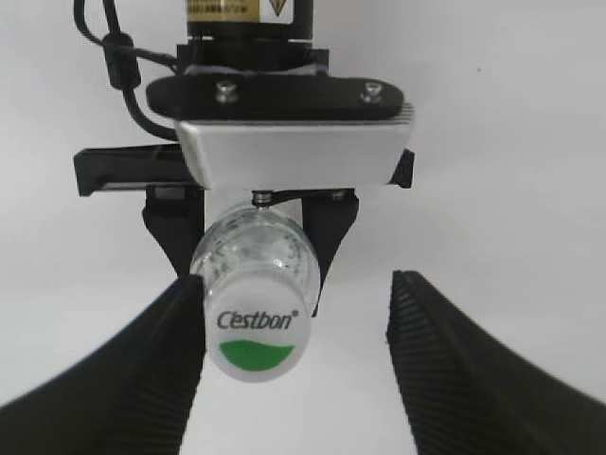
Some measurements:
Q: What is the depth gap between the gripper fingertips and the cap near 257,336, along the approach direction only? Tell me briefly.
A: Approximately 0.009 m.
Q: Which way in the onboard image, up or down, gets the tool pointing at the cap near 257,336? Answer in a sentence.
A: The gripper should go down.
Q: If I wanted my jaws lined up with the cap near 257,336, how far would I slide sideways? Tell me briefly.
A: Approximately 0.013 m to the left.
